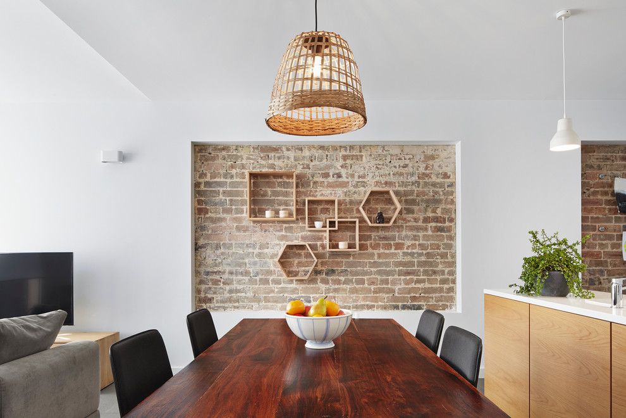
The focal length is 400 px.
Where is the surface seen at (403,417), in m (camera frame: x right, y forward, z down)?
(0.24, 1.10, 0.57)

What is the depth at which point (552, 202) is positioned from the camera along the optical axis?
3.90m

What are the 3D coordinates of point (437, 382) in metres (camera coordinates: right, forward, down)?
(0.42, 1.37, 0.59)

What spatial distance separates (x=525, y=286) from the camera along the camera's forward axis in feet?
8.18

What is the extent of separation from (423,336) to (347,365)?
92 cm

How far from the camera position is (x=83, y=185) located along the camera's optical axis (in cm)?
392

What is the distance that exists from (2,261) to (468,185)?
4310 millimetres

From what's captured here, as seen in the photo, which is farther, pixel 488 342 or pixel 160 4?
pixel 488 342

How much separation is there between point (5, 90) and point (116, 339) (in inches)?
98.7

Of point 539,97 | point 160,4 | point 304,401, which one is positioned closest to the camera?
point 304,401

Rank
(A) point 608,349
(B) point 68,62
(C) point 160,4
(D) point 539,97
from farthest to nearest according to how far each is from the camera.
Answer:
(D) point 539,97, (B) point 68,62, (C) point 160,4, (A) point 608,349

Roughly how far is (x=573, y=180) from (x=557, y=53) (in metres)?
1.49

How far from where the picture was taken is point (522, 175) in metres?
3.91

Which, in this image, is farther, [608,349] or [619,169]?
[619,169]

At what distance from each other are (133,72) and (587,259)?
15.1ft

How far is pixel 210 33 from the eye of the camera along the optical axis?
2639 millimetres

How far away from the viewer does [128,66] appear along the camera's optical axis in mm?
3164

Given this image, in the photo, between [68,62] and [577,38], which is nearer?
[577,38]

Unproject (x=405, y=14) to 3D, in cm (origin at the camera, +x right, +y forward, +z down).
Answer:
(55, 240, -115)

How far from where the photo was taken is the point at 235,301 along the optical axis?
3.99m

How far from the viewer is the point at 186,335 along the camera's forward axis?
3.85 m

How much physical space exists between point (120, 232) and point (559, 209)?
13.9 feet

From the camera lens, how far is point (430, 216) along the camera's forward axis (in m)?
4.02
